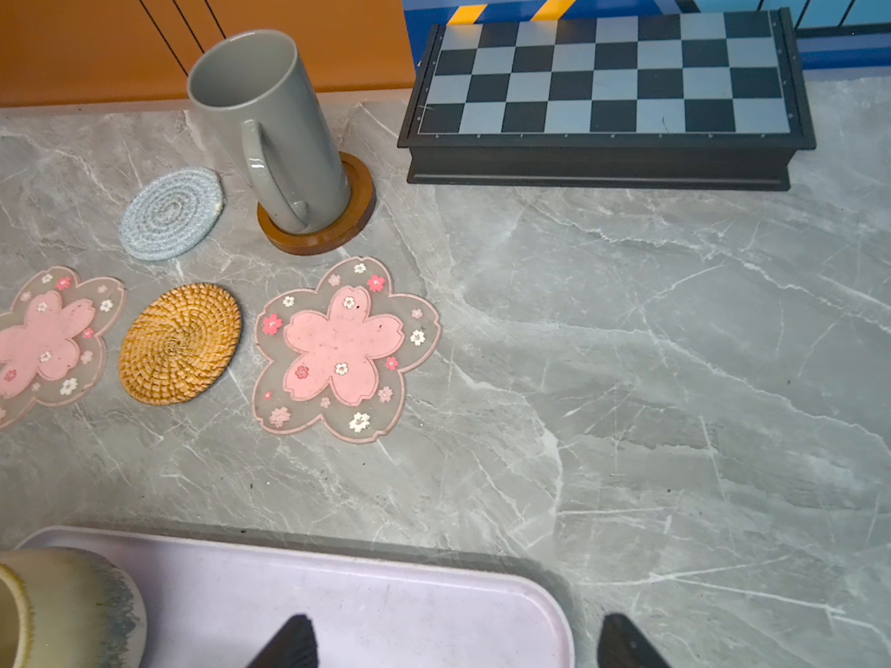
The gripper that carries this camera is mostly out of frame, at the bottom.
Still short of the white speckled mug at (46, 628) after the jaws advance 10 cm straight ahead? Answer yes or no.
No
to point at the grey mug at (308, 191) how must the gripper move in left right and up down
Left 12.3 cm / up 5.6 cm
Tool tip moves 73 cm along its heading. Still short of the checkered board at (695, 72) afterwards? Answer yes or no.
No
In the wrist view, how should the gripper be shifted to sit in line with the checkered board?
Right 19.2 cm / up 13.7 cm
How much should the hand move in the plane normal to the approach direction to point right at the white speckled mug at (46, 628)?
Left 19.7 cm / down 10.5 cm
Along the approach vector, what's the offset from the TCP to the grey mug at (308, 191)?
About 32.3 cm
